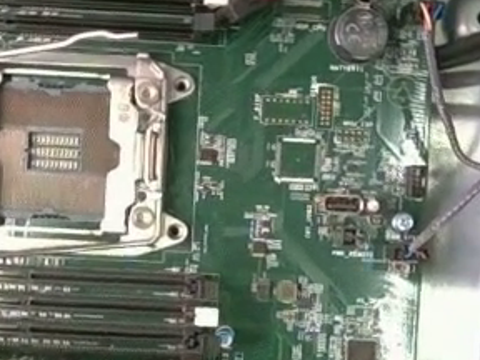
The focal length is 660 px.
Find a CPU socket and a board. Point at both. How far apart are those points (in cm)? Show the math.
CPU socket: at (52, 167), depth ≈ 25.0 cm
Board: at (285, 127), depth ≈ 25.3 cm
Gap in the image plane ≈ 9.0 cm
Depth gap = 25.3 − 25.0 = 0.3 cm
Total distance = √(gap in the image plane² + depth gap²) = √(9.0² + 0.3²) = 9.0 cm
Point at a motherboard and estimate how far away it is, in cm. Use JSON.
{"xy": [19, 209], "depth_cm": 24.9}
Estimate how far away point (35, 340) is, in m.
0.251
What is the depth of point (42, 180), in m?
0.249
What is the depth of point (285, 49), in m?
0.252
